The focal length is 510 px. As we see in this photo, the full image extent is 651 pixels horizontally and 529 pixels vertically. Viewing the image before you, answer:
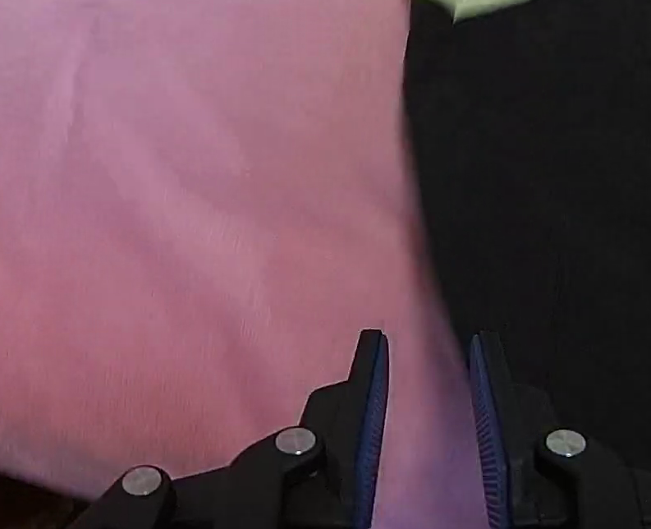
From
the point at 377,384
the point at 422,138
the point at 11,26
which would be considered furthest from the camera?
the point at 11,26

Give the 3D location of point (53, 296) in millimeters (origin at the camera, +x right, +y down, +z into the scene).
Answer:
(-139, 18, 232)

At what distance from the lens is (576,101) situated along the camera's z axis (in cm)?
18.9

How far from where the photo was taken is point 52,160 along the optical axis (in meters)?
0.26

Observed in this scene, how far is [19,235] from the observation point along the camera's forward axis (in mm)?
252

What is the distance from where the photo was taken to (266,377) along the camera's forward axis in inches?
7.59

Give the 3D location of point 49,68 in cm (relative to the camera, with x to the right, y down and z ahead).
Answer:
(-19.8, -12.6, 29.5)

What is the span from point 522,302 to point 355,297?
62mm

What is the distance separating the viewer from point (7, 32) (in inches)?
13.11

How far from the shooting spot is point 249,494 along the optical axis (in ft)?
0.23

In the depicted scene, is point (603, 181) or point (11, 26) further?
point (11, 26)

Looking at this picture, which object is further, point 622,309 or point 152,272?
point 152,272

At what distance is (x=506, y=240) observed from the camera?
0.18m

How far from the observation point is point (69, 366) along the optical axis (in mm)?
216

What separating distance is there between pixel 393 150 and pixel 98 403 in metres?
0.17

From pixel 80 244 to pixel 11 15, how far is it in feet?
0.91

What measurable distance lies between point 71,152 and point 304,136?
0.14 m

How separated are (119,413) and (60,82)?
214 millimetres

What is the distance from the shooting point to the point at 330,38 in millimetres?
239

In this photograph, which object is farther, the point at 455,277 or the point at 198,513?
the point at 455,277

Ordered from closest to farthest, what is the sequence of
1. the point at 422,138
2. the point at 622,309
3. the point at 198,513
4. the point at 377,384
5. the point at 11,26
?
1. the point at 198,513
2. the point at 377,384
3. the point at 622,309
4. the point at 422,138
5. the point at 11,26

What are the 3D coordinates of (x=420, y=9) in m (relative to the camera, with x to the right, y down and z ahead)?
(0.043, -0.123, 0.219)

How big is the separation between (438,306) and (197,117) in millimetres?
150
